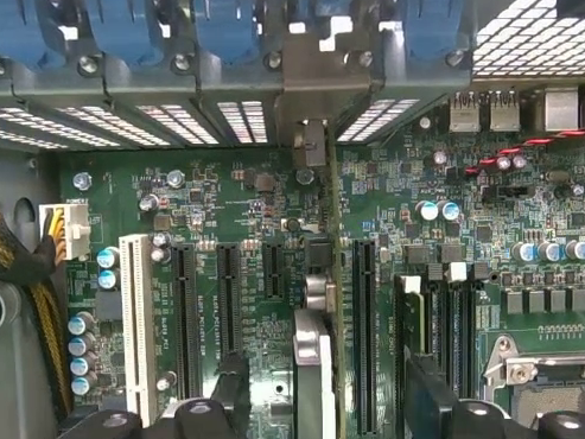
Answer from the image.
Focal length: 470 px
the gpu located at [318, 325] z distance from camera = 15.3 cm
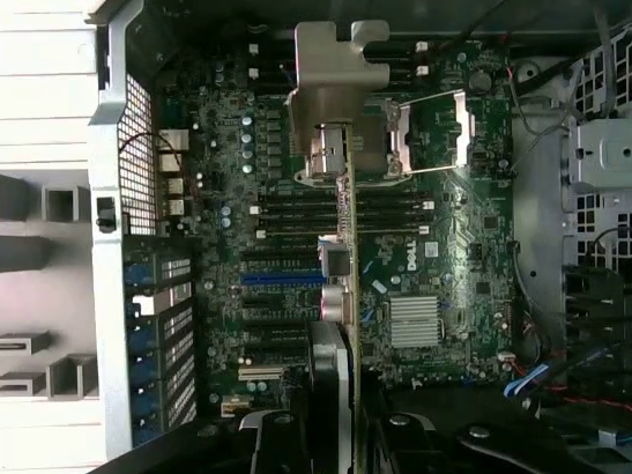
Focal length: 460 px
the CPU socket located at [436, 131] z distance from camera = 40.6 cm
